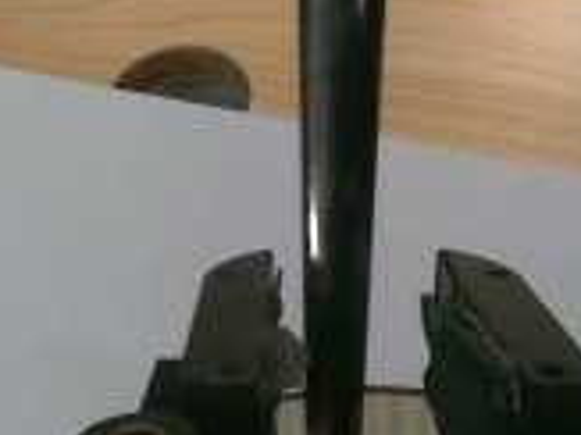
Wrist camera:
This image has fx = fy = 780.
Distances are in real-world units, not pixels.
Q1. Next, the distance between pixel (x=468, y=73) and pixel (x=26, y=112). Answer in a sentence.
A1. Measured in 3D, the distance from pixel (x=468, y=73) to pixel (x=26, y=112) is 14.3 cm.

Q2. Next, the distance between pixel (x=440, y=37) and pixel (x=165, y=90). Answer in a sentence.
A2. Measured in 3D, the distance from pixel (x=440, y=37) to pixel (x=165, y=90) is 9.7 cm.

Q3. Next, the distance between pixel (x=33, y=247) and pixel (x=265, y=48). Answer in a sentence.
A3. Measured in 3D, the distance from pixel (x=33, y=247) to pixel (x=265, y=48) is 11.2 cm.

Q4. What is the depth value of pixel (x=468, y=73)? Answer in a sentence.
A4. Looking through the camera, pixel (x=468, y=73) is about 26.2 cm away.

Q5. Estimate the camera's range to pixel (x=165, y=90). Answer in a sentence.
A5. The range from the camera to pixel (x=165, y=90) is 27.4 cm.

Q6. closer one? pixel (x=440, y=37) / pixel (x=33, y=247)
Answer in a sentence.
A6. Measured from the camera, the closer of pixel (x=440, y=37) and pixel (x=33, y=247) is pixel (x=33, y=247).

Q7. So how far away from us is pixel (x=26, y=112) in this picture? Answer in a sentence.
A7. Along the camera's viewing axis, pixel (x=26, y=112) is 24.2 cm out.

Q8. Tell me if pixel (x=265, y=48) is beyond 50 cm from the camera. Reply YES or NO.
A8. NO

